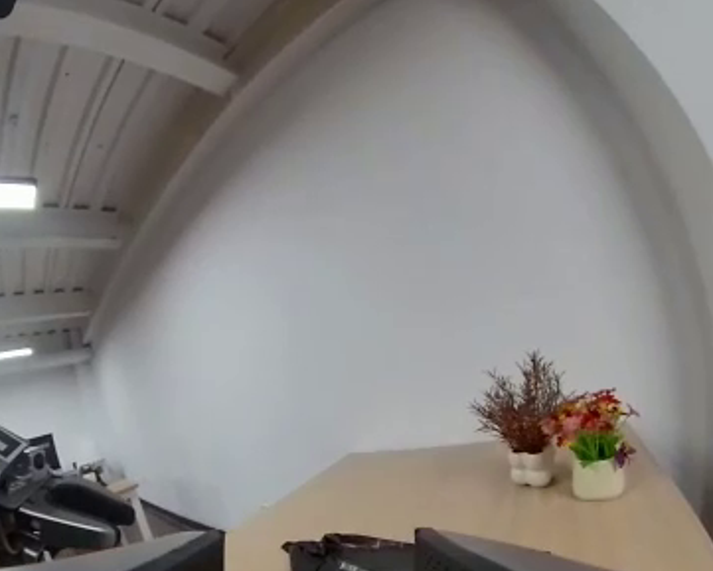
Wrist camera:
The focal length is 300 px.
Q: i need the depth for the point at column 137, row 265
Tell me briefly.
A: It's roughly 2.30 metres from the lens.
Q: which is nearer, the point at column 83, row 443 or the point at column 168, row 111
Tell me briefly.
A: The point at column 168, row 111.
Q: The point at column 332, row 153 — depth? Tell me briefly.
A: Roughly 1.35 metres.
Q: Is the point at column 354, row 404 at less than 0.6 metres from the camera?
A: no
